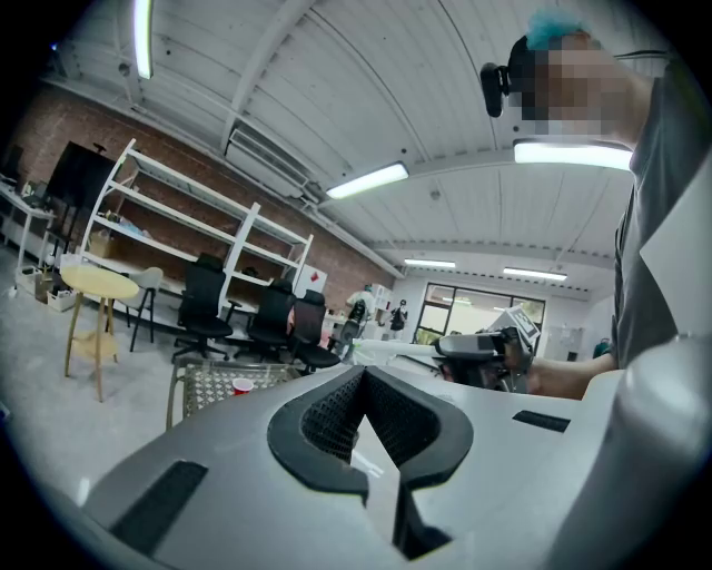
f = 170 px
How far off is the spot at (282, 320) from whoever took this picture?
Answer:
Looks like 2.23 metres.
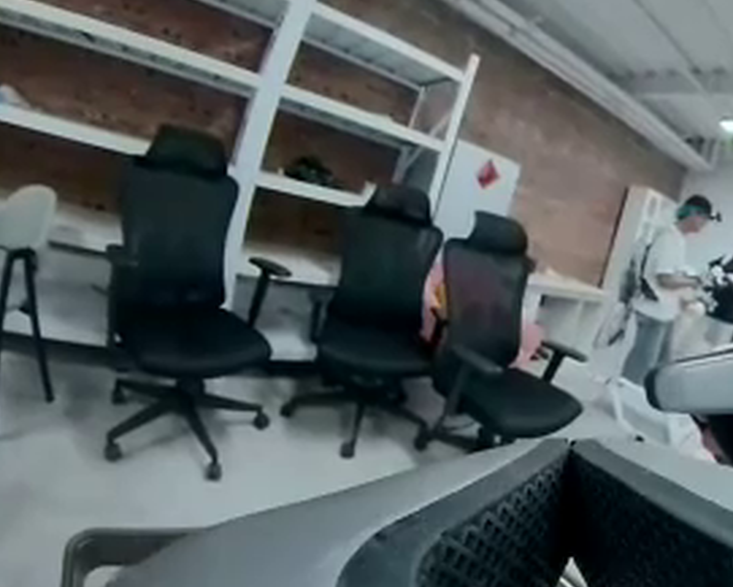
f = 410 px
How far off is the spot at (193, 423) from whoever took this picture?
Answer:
Looks like 1.65 metres.
